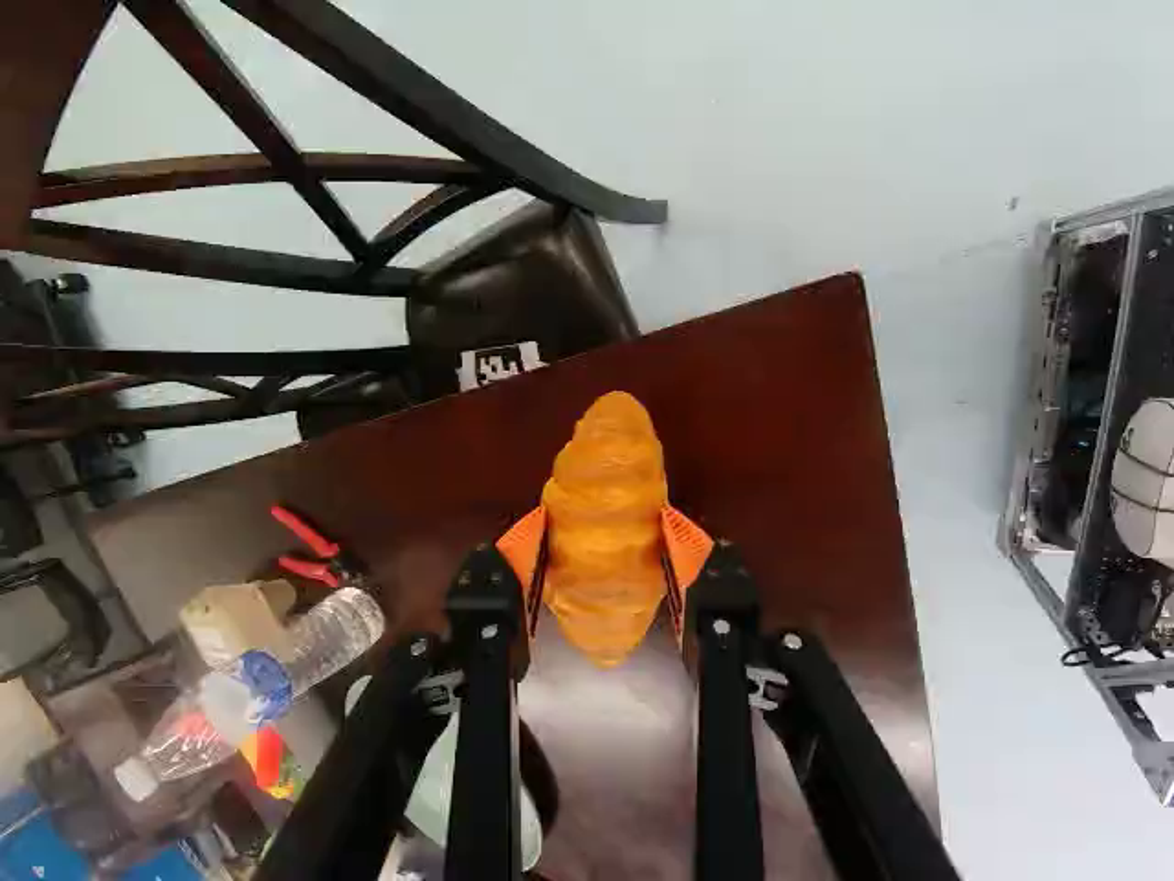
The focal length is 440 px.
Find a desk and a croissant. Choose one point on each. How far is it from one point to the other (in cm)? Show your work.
Desk: at (789, 421), depth ≈ 21.1 cm
Croissant: at (608, 481), depth ≈ 17.3 cm
Difference across the image ≈ 9.2 cm
Depth difference = 21.1 − 17.3 = 3.8 cm
Total distance = √(difference across the image² + depth difference²) = √(9.2² + 3.8²) = 10.0 cm
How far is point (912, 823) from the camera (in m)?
0.081
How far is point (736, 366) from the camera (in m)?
0.214
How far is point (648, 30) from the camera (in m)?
0.751
